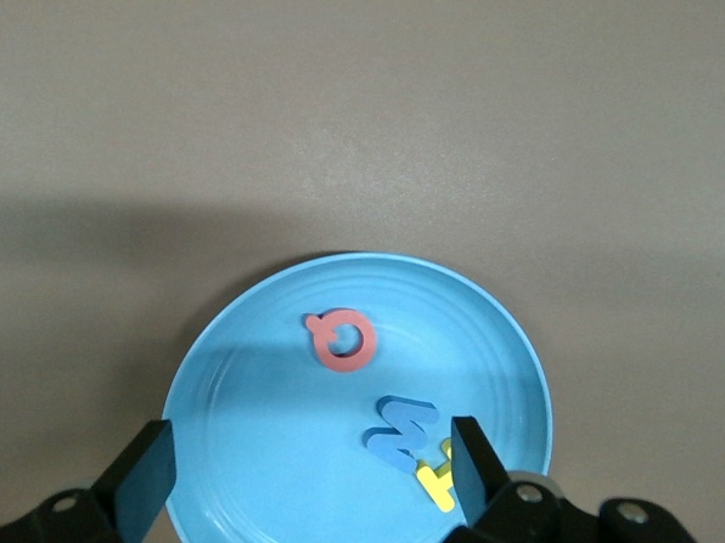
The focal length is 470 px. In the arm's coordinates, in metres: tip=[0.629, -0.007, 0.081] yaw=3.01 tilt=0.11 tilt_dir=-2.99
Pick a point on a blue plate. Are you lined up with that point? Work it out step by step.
Blue plate: pixel (277, 469)
Spot straight below the gripper: (305, 357)
Offset right in the image ≈ -0.016 m
Offset up in the image ≈ -0.060 m
Image right, in the arm's axes = (cos(yaw), sin(yaw)) = (cos(3.01), sin(3.01)) = (-0.991, 0.131)
Image up, in the arm's axes = (-sin(yaw), cos(yaw)) = (-0.131, -0.991)
Move = offset right × image right + offset up × image up = -0.016 × (-0.991, 0.131) + (-0.060) × (-0.131, -0.991) = (0.024, 0.057) m
Target = tip + move = (0.629, -0.007) + (0.024, 0.057) = (0.653, 0.050) m
Distance to move = √(0.024² + 0.057²) = 0.062 m
Lined up (within 0.02 m)? 0.062 ≥ 0.02, so no
